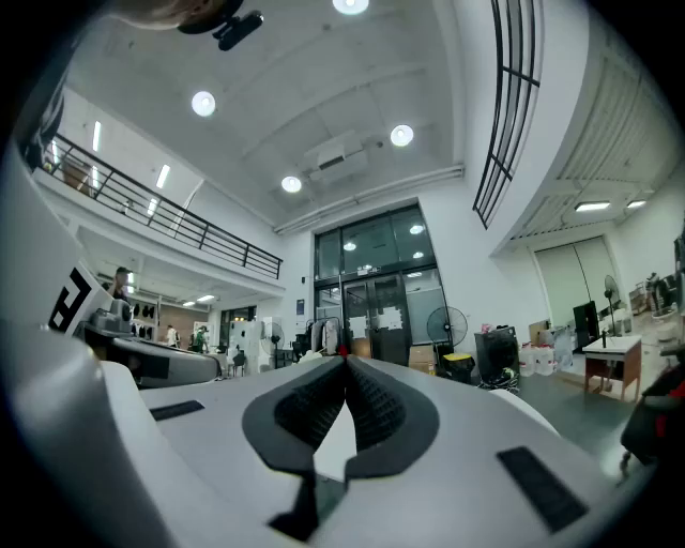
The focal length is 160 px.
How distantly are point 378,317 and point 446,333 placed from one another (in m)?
1.831

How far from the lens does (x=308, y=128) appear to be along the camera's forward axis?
3.584m

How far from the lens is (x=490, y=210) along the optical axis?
3.003 metres

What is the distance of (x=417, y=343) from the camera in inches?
151.35

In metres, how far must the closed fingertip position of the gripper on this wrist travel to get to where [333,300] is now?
5.180

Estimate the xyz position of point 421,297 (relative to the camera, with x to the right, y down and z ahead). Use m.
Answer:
(2.005, 0.545, 4.129)

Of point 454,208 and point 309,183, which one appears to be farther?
point 309,183

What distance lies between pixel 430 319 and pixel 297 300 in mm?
4109

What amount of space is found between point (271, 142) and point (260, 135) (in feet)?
1.279

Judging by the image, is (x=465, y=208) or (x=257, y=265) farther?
(x=257, y=265)

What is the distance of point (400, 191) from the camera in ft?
16.054

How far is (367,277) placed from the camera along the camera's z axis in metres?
4.905

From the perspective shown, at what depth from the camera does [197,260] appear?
3.062 meters

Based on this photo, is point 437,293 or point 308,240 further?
point 308,240

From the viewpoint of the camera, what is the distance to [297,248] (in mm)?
6049

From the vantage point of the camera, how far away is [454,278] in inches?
143.70

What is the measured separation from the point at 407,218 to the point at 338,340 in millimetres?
4366

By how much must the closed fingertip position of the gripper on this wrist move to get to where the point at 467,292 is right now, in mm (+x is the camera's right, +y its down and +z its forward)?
(2945, 336, 3323)

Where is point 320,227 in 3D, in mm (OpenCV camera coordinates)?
(-959, -1833, 5868)

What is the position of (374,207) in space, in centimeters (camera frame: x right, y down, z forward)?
(92.0, -231.4, 512.5)

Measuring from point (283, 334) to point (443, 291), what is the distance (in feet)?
16.682

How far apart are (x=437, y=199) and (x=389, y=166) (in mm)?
1966

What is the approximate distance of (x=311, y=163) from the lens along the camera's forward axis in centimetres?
461.2

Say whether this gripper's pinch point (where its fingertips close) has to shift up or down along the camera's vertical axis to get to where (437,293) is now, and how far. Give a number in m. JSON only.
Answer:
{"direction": "down", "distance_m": 0.400}

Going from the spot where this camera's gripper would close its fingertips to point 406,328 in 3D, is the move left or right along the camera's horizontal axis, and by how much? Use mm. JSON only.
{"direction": "right", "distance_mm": 1580}
